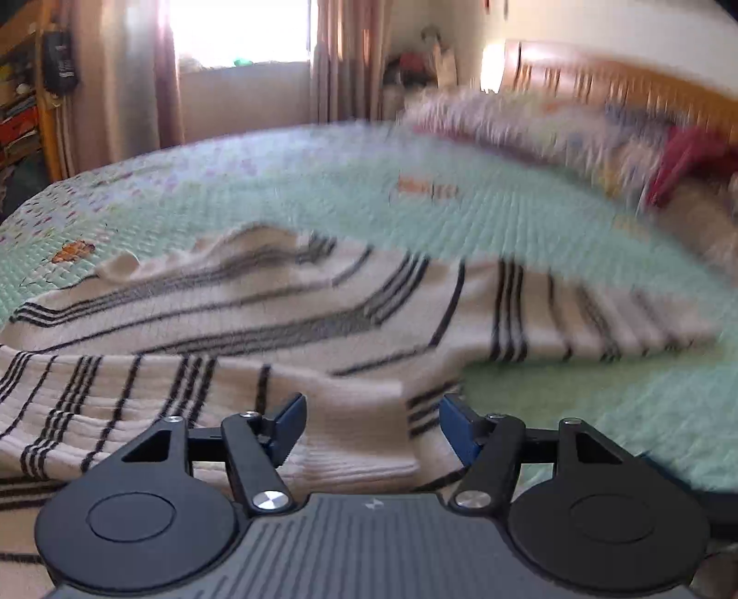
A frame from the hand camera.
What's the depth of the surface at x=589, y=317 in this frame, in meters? approximately 0.270 meters
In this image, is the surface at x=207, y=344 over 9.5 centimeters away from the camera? yes
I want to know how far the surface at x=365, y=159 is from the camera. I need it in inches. approximately 29.1 inches
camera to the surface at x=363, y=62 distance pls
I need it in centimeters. approximately 176.5 centimeters
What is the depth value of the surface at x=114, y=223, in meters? approximately 0.454 meters
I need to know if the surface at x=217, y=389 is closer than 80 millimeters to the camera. no
